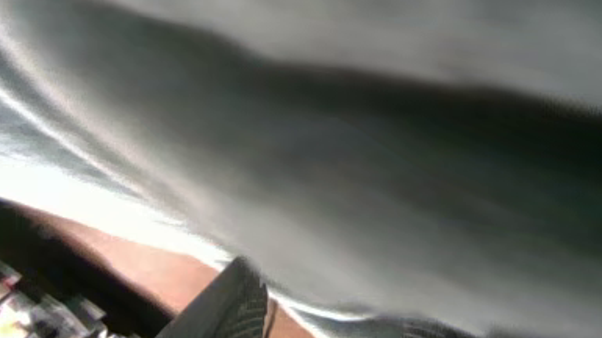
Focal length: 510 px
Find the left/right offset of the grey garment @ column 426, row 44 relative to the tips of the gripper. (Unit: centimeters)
Right by 1.2 cm
